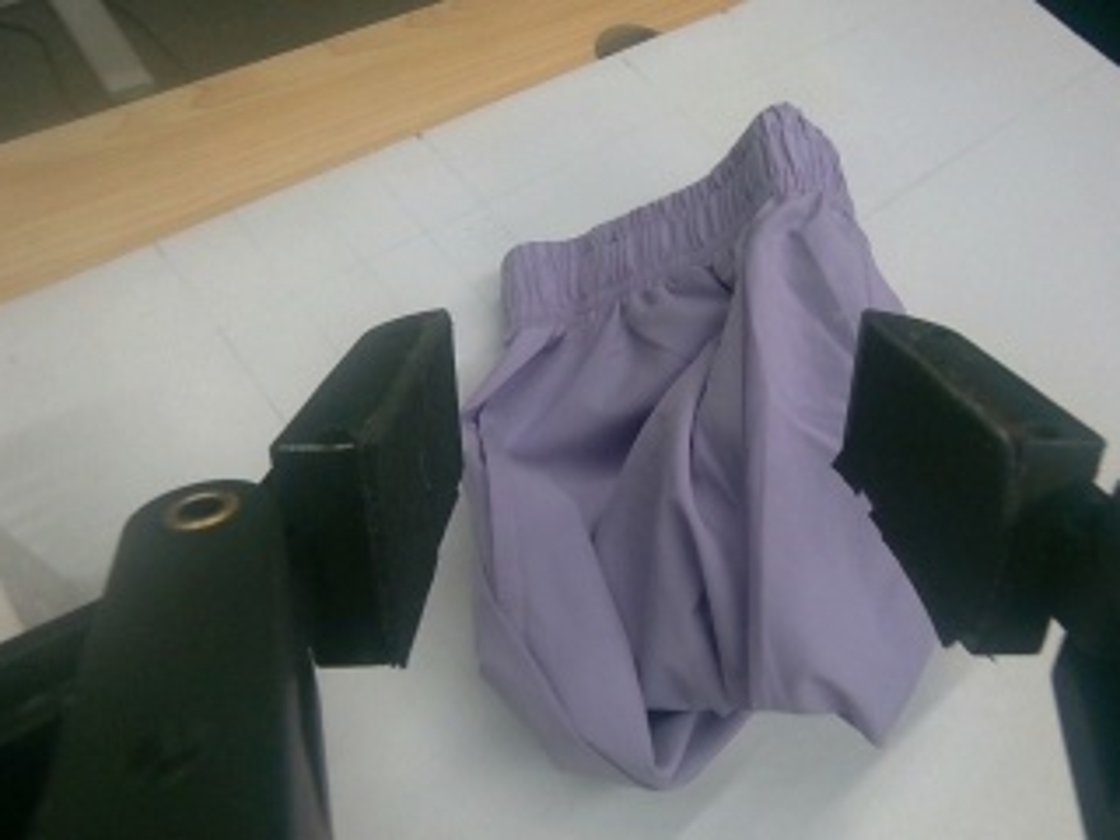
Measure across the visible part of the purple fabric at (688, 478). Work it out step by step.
Physical size ≈ 18.1 cm
Opposite edges: (659, 200), (717, 746)
Size in pixels = √((717 − 659)² + (746 − 200)²) = 549 px
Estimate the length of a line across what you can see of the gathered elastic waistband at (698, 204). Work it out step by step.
Physical size ≈ 12.2 cm
Opposite edges: (507, 280), (832, 151)
Size in pixels = √((832 − 507)² + (280 − 151)²) = 350 px
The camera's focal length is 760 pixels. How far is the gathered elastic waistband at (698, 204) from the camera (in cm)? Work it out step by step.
Depth = focal length × physical size ÷ size in pixels = 760 × 12.2 ÷ 350 = 26.5 cm
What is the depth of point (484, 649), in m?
0.20
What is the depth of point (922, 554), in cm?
9.3
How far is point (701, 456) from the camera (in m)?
0.20
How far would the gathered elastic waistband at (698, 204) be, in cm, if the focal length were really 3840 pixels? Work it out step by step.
Depth = focal length × physical size ÷ size in pixels = 3840 × 12.2 ÷ 350 = 133.9 cm
